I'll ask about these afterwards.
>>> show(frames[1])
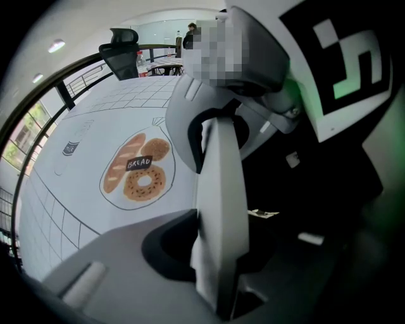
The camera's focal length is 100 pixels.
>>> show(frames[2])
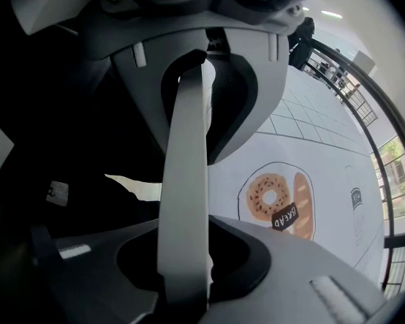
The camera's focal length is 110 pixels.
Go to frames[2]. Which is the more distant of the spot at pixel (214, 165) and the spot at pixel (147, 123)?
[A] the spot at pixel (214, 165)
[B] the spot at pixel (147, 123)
A
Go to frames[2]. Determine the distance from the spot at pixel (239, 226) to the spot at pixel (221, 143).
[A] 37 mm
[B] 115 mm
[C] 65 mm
C
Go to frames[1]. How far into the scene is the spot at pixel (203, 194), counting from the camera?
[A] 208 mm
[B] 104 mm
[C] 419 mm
B
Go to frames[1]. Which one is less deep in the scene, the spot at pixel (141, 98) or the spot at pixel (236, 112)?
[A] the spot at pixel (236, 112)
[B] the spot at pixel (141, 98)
A
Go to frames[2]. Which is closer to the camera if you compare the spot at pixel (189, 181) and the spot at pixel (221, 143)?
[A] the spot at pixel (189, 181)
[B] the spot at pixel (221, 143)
A
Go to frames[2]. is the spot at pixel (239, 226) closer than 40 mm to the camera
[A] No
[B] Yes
A
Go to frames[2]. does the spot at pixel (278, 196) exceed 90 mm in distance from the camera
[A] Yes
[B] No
A
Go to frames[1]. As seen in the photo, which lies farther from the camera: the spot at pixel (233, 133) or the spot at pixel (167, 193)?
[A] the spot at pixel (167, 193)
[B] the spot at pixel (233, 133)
A
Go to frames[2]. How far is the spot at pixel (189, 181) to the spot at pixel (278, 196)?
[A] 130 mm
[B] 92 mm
A
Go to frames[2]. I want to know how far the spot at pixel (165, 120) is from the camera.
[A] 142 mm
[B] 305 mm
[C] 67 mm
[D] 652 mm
C
